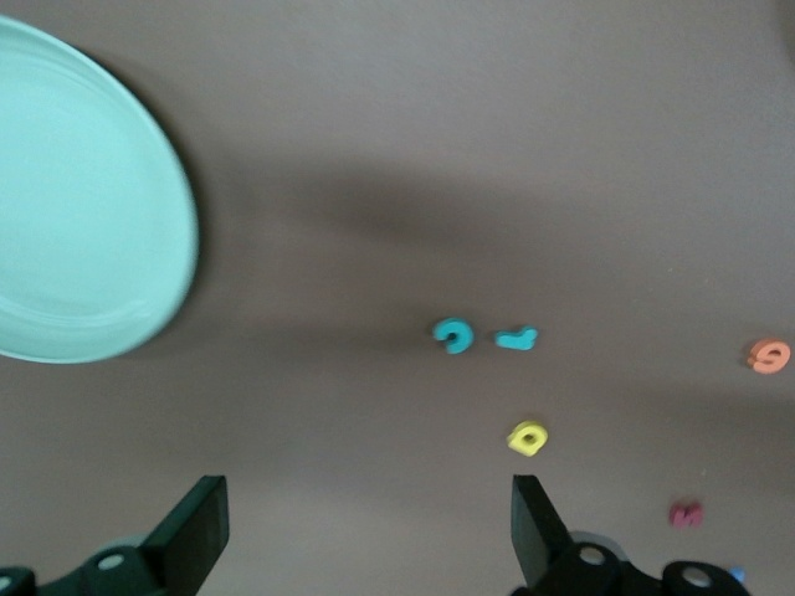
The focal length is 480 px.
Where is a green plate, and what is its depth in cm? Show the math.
Position in the image: (101, 230)
Endpoints: (98, 66), (98, 359)
Size in the image = 359 - 66 = 293 px
True size ≈ 17.6 cm
Depth = focal length · true size / size in the image = 480 · 17.6 / 293 = 28.8 cm
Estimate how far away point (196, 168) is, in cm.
29.2
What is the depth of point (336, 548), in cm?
41.9
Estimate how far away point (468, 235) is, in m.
0.314
